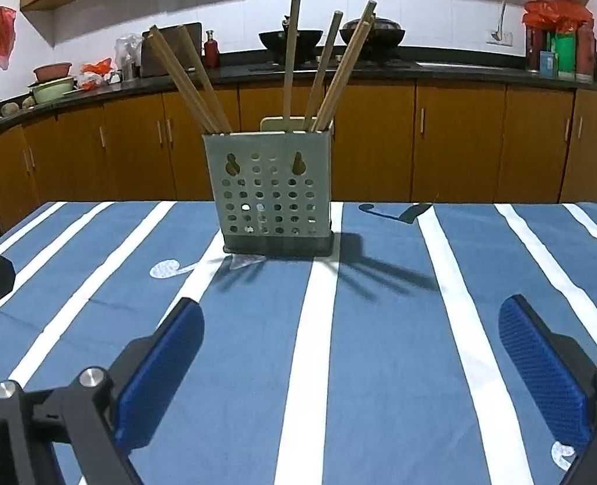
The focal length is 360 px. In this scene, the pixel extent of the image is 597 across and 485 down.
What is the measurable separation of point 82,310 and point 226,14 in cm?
198.1

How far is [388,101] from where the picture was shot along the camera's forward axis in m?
1.366

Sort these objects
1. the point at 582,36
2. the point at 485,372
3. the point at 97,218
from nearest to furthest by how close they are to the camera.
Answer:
the point at 485,372 < the point at 97,218 < the point at 582,36

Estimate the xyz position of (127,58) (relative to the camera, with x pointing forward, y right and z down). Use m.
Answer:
(1.836, -1.109, -1.082)

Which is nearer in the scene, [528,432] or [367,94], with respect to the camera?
[528,432]

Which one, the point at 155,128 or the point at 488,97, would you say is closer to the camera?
the point at 488,97

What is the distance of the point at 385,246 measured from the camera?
1.353ft

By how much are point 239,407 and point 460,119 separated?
1.480m

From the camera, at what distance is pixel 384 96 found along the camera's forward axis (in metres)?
1.357

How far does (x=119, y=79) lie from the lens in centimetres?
192.2

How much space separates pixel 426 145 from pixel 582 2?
1.502m

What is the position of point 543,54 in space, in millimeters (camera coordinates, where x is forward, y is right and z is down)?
(1369, 1273, -979)

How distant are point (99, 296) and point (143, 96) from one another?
1447 mm

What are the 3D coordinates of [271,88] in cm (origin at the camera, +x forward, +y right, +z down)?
(140.6, -12.5, -63.8)

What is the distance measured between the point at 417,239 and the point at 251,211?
0.660ft

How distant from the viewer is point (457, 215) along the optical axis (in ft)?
1.527

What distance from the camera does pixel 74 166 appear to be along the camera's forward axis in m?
1.731

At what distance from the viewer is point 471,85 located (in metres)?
1.271

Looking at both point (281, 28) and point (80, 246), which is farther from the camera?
point (281, 28)

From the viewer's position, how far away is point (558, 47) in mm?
1349

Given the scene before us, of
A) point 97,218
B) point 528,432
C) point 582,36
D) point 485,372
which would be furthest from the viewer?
point 582,36

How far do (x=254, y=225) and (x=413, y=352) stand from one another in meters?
0.219

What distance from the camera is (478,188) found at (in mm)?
1499
